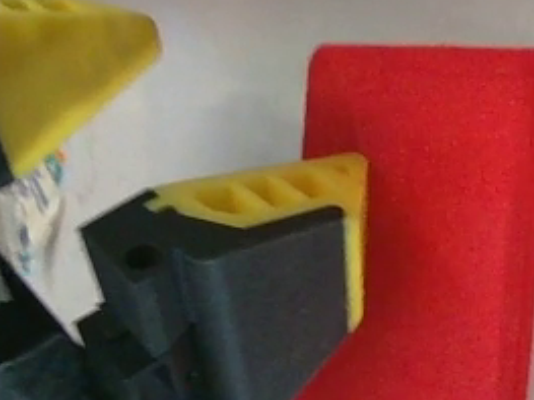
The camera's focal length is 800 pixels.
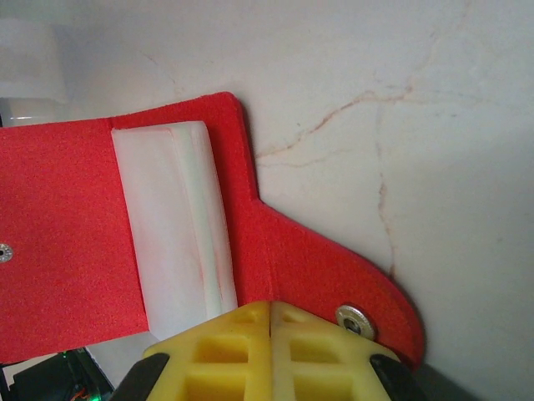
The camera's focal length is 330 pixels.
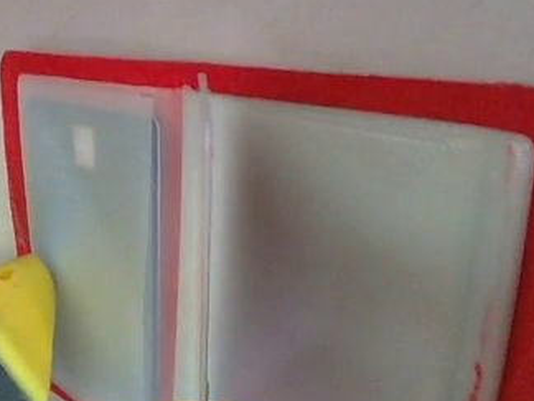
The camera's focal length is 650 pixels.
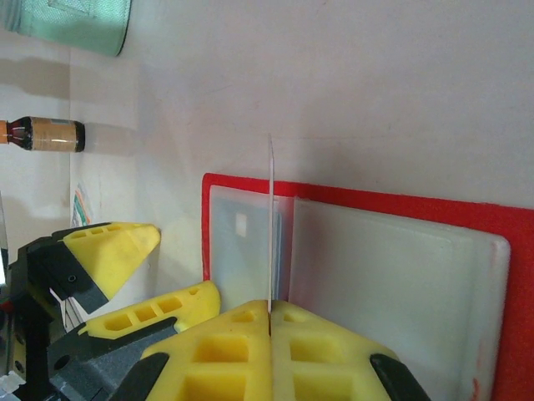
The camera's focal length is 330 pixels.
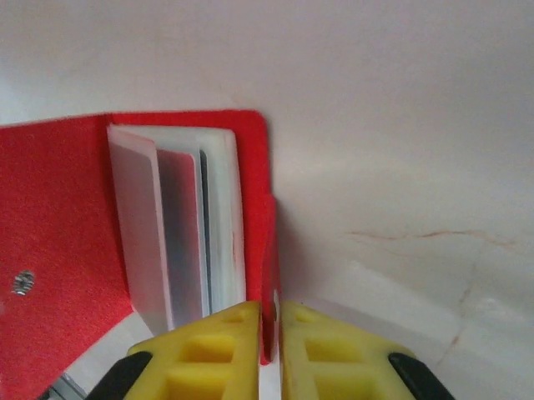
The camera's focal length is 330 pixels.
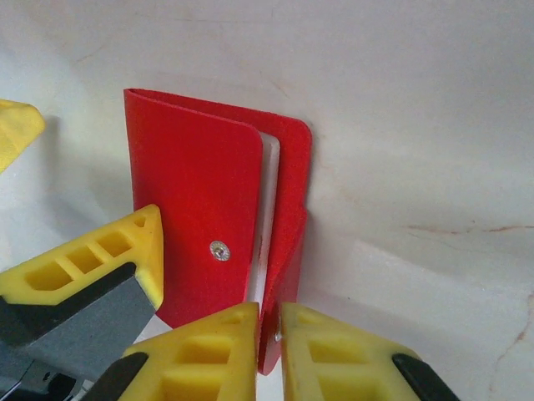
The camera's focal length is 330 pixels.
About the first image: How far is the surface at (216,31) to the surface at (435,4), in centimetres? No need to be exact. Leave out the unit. 13
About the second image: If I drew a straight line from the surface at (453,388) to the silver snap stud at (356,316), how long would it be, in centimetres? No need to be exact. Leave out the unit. 2
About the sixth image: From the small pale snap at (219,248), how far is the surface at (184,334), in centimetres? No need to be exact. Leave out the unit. 6
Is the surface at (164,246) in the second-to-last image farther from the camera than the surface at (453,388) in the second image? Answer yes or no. Yes
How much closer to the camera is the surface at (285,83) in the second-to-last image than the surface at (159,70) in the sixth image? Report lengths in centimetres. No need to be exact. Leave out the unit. 3
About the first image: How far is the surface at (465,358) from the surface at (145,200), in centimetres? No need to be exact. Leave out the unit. 9
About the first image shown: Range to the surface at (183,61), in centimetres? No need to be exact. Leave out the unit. 35
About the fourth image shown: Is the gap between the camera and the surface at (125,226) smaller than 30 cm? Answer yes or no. Yes
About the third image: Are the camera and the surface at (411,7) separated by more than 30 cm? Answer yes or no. No
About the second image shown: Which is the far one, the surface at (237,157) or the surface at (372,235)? surface at (237,157)
